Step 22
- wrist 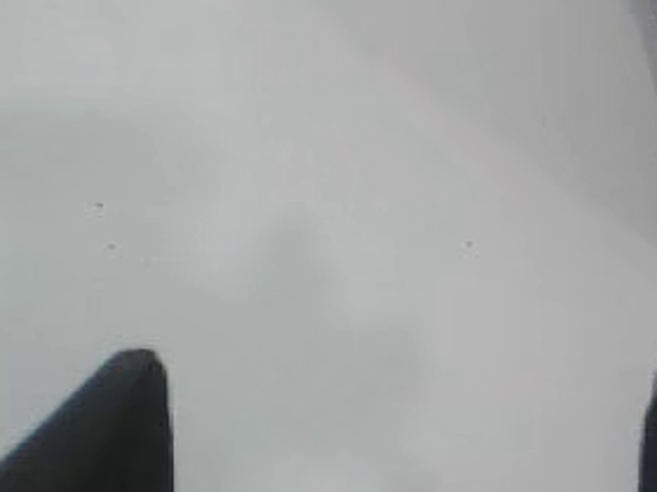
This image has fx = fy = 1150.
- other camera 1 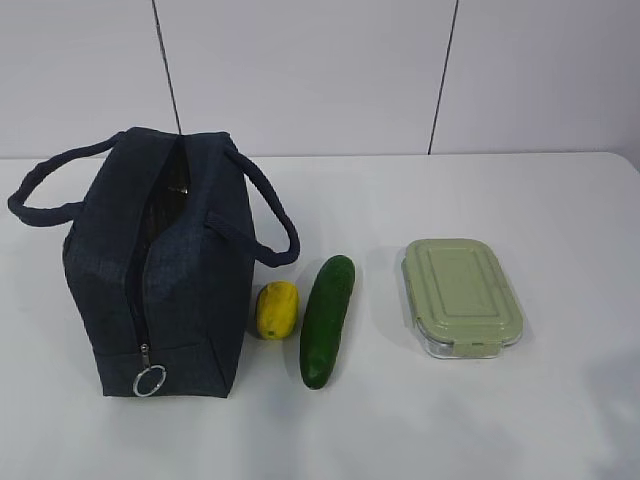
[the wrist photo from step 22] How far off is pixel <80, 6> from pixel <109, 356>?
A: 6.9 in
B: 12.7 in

A

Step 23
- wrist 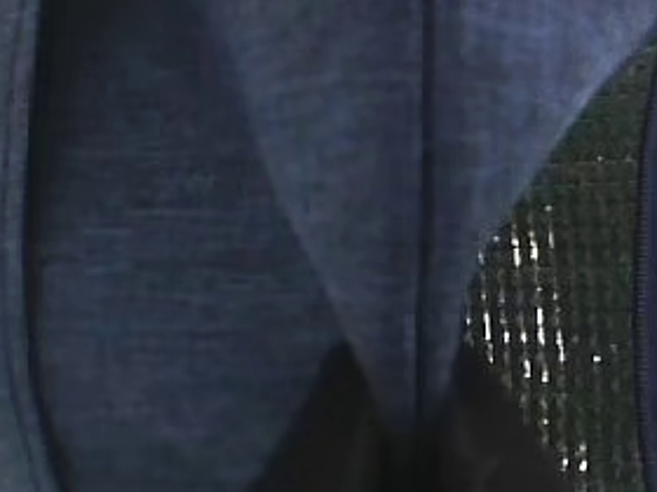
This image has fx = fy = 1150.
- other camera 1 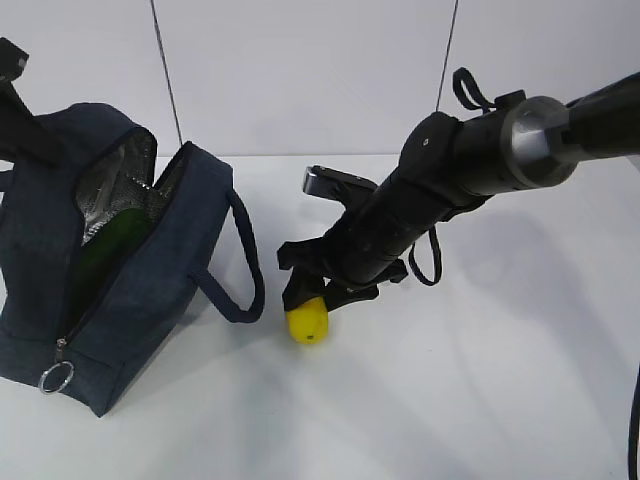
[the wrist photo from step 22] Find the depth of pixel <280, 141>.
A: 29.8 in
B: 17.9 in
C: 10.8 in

B

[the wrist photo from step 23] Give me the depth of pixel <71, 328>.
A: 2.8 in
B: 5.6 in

B

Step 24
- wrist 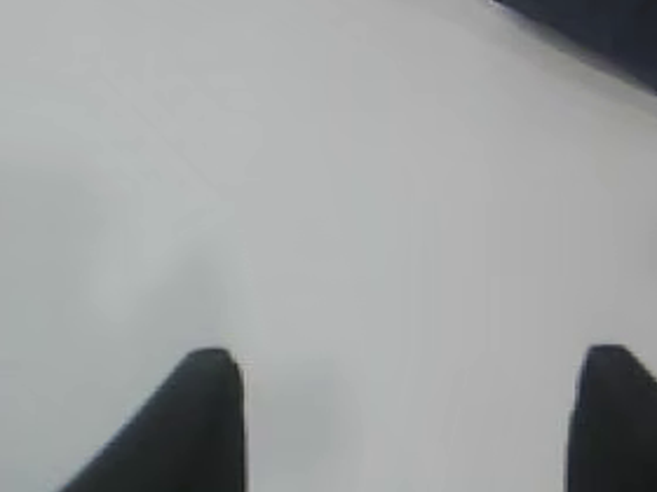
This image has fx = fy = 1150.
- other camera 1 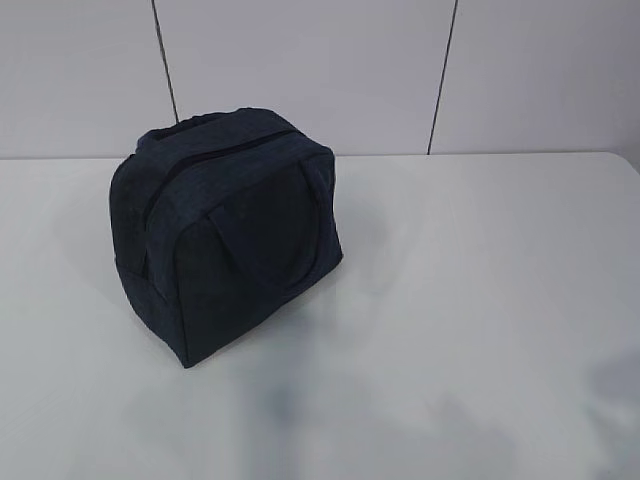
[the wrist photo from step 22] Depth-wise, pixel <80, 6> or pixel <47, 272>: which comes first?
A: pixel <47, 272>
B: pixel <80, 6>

A

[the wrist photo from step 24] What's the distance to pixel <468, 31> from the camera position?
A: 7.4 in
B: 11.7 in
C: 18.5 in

C

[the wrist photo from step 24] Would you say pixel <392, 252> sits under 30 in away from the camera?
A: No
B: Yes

B

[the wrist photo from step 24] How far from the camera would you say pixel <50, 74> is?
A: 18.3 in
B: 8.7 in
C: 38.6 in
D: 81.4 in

A

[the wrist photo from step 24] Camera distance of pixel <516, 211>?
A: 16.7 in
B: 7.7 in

A

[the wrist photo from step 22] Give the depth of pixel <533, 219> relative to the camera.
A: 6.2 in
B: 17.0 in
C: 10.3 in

B

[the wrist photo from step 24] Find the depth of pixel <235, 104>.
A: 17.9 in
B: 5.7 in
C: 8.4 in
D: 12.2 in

A

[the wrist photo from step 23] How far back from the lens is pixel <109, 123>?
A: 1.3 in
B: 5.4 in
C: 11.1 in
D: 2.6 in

B

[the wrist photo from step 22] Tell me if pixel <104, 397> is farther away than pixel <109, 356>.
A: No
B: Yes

A

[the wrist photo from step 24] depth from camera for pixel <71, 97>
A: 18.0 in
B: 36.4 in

A

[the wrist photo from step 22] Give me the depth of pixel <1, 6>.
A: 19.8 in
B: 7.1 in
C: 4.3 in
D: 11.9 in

A

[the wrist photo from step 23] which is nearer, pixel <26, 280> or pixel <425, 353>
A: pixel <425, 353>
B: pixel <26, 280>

A

